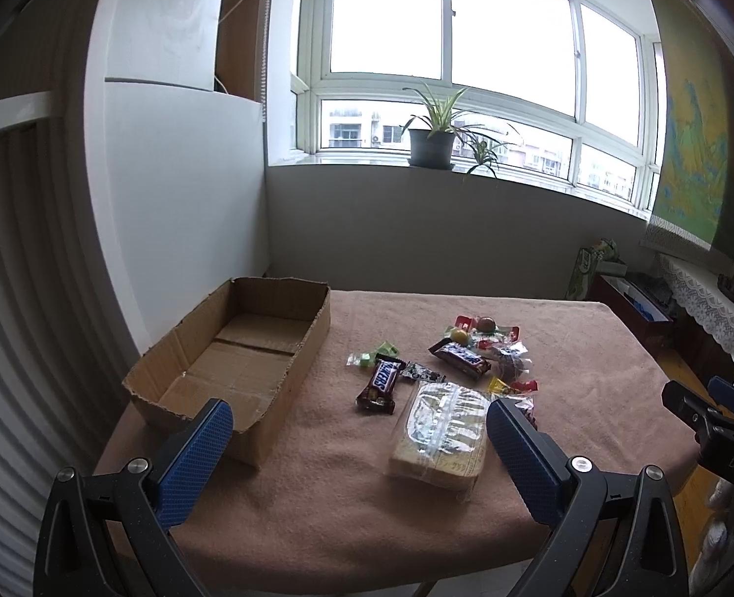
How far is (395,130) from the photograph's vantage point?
1.45 metres

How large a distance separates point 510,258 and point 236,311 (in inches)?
34.66

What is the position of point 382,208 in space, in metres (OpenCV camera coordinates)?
(0.048, -0.270, 0.883)

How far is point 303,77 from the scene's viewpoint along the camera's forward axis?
122.2 cm

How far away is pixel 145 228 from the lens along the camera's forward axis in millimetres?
326

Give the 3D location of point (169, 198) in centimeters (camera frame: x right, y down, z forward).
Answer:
(-30.4, -16.0, 37.8)

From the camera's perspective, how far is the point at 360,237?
926 mm

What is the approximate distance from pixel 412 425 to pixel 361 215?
0.74 m

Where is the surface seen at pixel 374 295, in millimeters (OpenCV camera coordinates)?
(14, -5, 525)

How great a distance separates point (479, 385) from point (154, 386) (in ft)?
1.27

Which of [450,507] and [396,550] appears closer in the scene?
[396,550]

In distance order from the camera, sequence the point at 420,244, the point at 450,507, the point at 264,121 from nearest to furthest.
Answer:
the point at 450,507 → the point at 264,121 → the point at 420,244

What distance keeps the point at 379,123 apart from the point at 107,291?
1535 mm

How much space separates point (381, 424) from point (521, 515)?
170mm

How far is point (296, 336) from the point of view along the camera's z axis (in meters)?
0.41

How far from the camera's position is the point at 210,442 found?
3.35 inches

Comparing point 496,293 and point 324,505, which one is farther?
point 496,293

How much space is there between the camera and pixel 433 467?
21.1 cm

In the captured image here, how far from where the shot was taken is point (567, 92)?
1.23 m

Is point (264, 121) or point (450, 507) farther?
point (264, 121)

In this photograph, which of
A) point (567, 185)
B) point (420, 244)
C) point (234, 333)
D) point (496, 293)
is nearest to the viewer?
point (234, 333)

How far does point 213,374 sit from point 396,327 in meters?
0.27

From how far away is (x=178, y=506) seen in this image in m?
0.06
